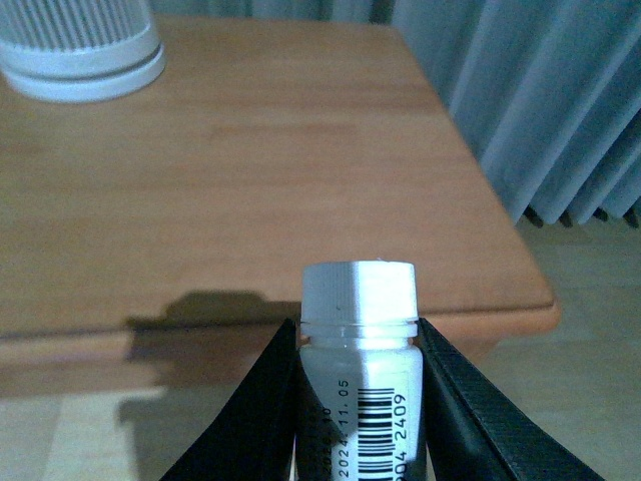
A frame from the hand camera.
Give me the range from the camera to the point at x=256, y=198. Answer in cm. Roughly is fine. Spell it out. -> twenty-five centimetres
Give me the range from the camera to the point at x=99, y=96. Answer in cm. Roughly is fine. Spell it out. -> thirty-one centimetres
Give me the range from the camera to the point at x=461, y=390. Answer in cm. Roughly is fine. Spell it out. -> seven centimetres
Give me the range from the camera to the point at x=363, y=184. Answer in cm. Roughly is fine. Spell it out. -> twenty-seven centimetres
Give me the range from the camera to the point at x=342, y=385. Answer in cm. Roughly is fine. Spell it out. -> eight centimetres
